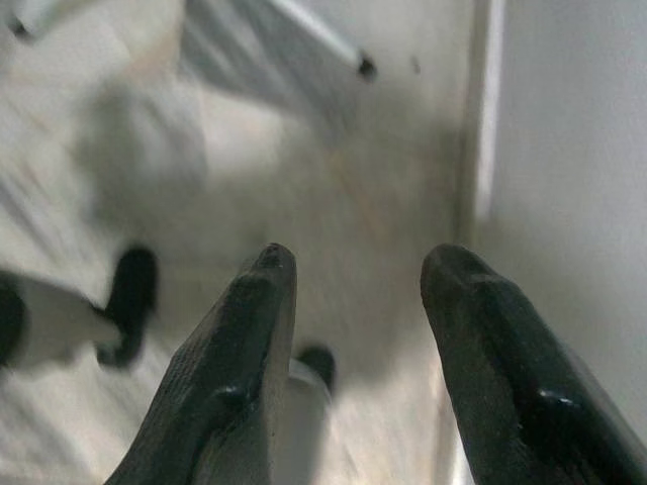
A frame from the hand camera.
[request] Along the viewing direction, how far away is the spot at pixel x=125, y=344?
[reply] Roughly 61.8cm.
[request] Tell me the distance between the spot at pixel x=316, y=319 and the spot at pixel x=472, y=67.
[reply] They're about 45.8cm apart.
[request] Under 29cm from the camera, the spot at pixel x=316, y=319?
[reply] No.
[request] What's the depth to the spot at pixel x=182, y=53?
[reply] Roughly 68.2cm from the viewpoint.
